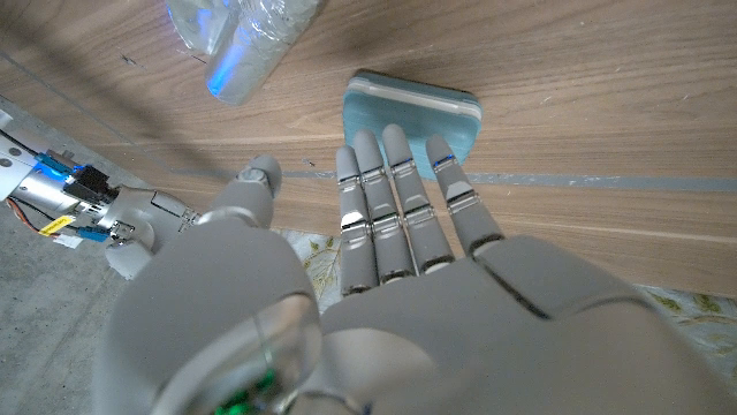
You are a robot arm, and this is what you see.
- Is it the case that point (333,57) lies farther from the camera than point (84,176)? True or false?
- False
- Give the depth of point (531,188) relative to the camera. [cm] Answer in a sentence.
- The camera is separated from point (531,188) by 30.1 centimetres.
- Depth of point (325,160) from the viewer? [cm] Answer in a sentence.
- Along the camera's viewing axis, point (325,160) is 37.9 centimetres out.
- what is distance between point (488,85) and point (333,57)
[cm] Answer in a sentence.
- Point (333,57) lies at a distance from point (488,85) of about 13.7 centimetres.
